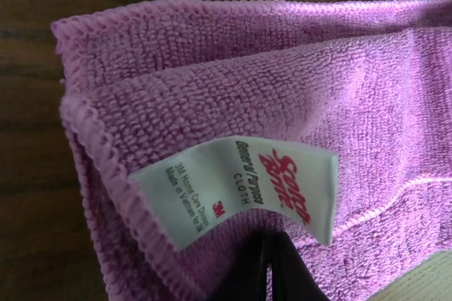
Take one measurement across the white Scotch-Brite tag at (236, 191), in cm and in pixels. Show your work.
Real span ≈ 4.6 cm
Edges: (146, 195), (336, 188)
Span in pixels = √((336 − 146)² + (195 − 188)²) = 190 px
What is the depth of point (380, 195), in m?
0.118
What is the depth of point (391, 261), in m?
0.125
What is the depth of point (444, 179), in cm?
13.7
